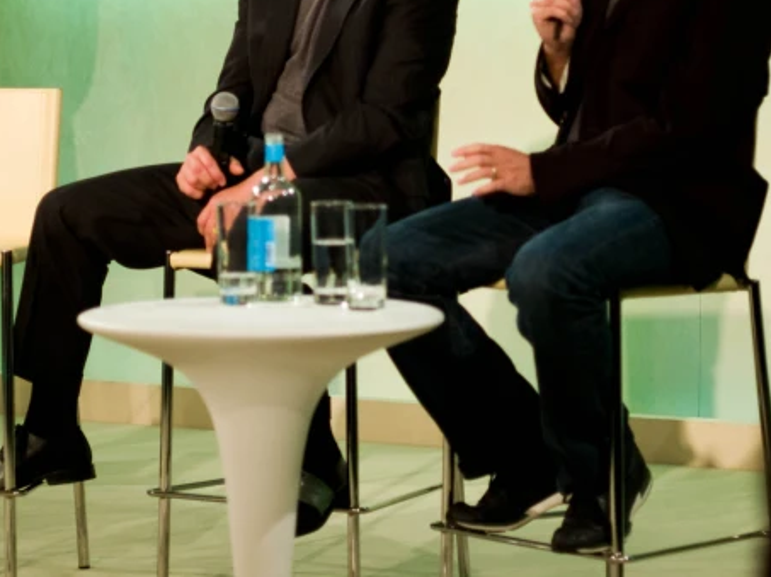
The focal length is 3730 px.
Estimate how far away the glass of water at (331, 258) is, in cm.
557.0
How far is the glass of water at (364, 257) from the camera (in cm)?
553.5
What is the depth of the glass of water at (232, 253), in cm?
564.5
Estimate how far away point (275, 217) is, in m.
5.719
